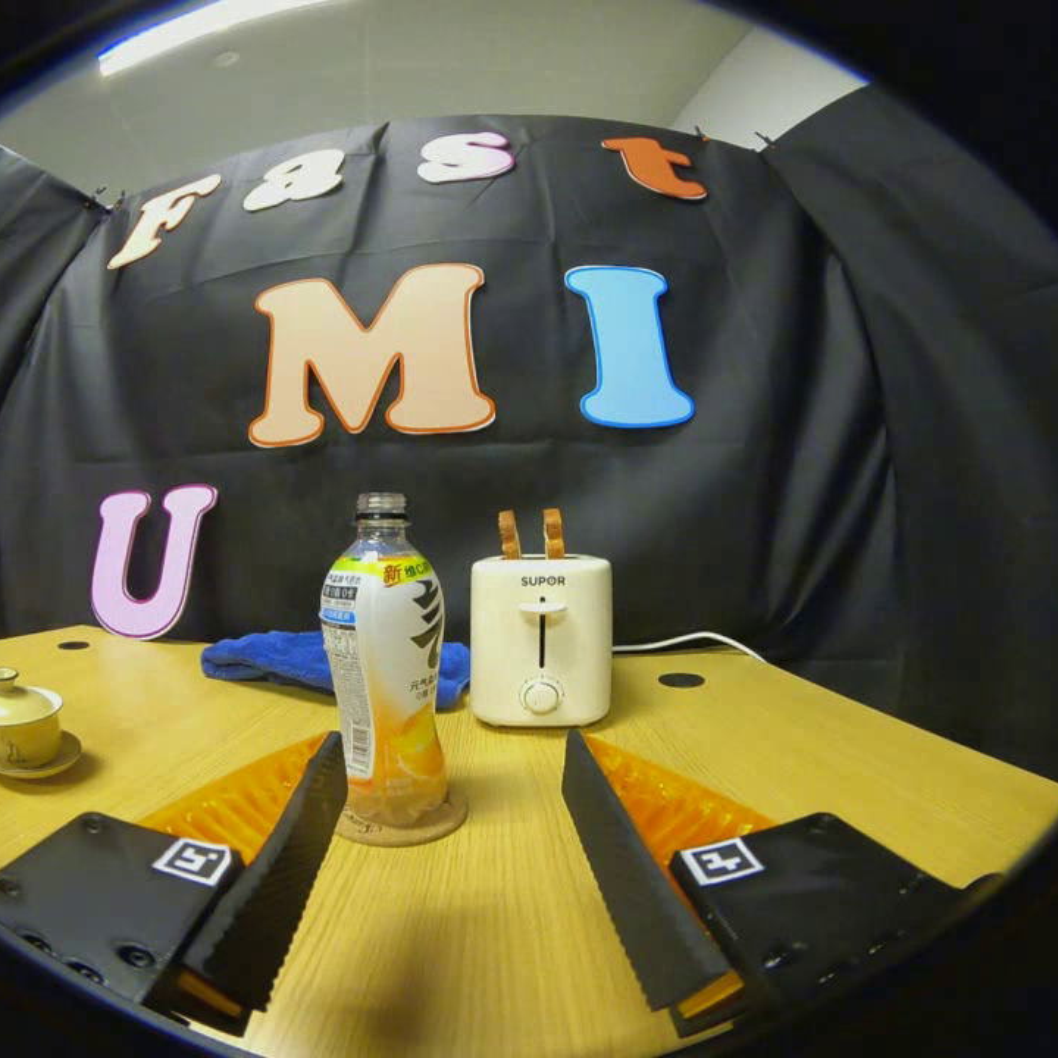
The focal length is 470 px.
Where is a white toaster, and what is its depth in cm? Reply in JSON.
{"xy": [538, 597], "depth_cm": 38.7}
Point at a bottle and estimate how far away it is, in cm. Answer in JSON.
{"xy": [381, 597], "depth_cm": 21.3}
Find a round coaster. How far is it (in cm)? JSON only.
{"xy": [445, 817], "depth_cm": 24.4}
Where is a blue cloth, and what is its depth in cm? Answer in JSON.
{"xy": [269, 656], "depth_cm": 48.5}
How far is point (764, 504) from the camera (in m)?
0.58
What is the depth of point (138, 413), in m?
0.75
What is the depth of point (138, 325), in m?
0.75
